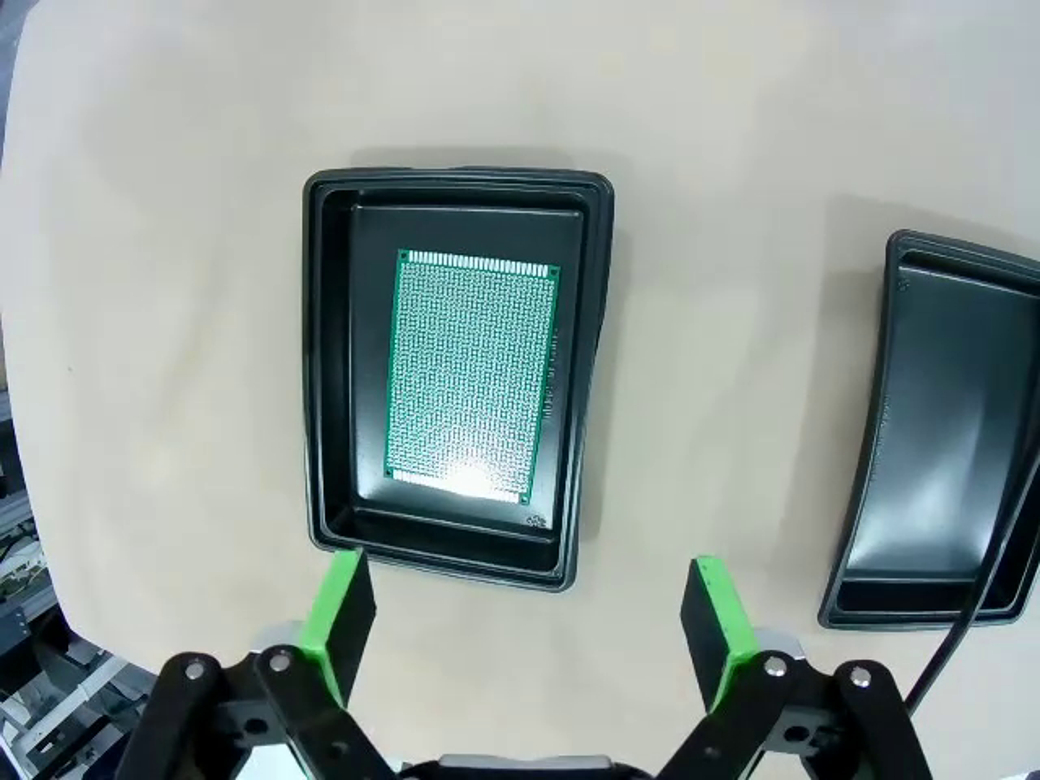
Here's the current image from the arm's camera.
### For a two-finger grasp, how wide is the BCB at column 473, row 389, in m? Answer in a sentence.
Side to side, the width of the BCB at column 473, row 389 is about 0.082 meters.

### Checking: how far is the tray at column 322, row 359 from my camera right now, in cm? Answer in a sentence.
The tray at column 322, row 359 has a depth from the camera of 27.0 centimeters.

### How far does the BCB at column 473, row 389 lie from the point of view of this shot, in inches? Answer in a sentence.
The estimated depth of the BCB at column 473, row 389 from the camera is 11.2 inches.

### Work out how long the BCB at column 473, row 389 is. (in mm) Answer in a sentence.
The longest visible dimension of the BCB at column 473, row 389 is 120 millimeters.

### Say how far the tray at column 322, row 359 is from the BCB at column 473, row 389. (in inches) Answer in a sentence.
A string stretched from the tray at column 322, row 359 to the BCB at column 473, row 389 would measure 3.0 inches.

